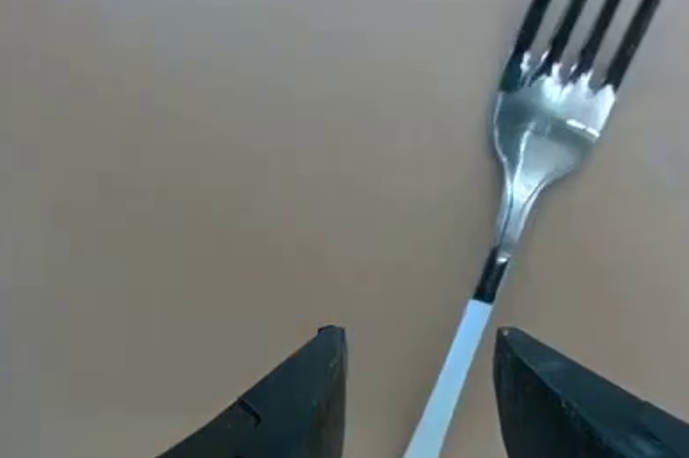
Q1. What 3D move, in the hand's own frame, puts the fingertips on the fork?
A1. The move is 1.5 inches right, 1.8 inches up and 2.7 inches forward.

